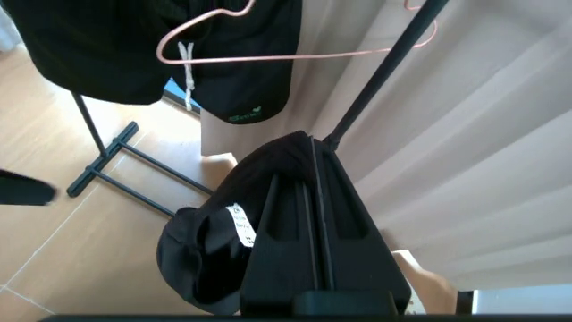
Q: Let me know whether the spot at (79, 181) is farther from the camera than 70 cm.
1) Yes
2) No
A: 1) Yes
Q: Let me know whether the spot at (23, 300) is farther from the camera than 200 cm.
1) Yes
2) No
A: 2) No
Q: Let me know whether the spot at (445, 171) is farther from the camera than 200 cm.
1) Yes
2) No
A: 2) No
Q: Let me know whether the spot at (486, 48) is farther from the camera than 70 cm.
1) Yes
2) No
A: 2) No
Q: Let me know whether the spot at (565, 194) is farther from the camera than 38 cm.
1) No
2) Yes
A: 2) Yes
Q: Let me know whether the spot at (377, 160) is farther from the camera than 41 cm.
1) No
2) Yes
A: 2) Yes
